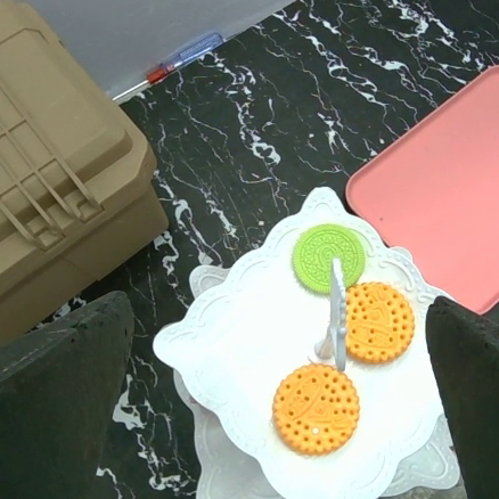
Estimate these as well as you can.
With respect to the gripper, is the yellow dotted biscuit near [316, 397] located on the left or on the right? Reply in plain English. To line up with the yellow dotted biscuit near [316, 397], the gripper must shift right.
how far ahead of the gripper tips is the yellow dotted biscuit near [316, 397] along its axis
I need it in inches. No need to be exact. Reply in plain English. The approach-axis offset between the TCP and the yellow dotted biscuit near [316, 397] is 1 inch.
